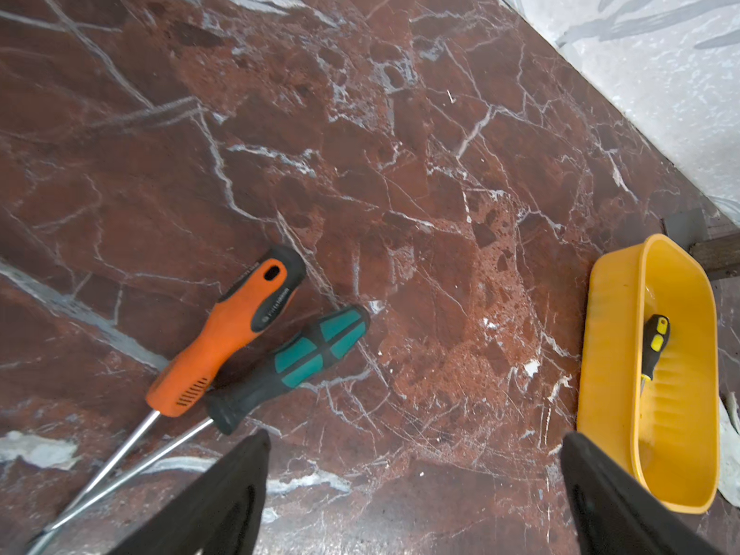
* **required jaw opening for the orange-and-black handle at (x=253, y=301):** 2.3 centimetres
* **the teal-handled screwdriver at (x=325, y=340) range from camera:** 18.8 centimetres
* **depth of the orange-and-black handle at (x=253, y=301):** 17.2 centimetres
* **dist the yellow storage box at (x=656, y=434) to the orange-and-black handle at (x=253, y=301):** 46.3 centimetres
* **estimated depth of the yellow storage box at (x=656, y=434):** 37.8 centimetres
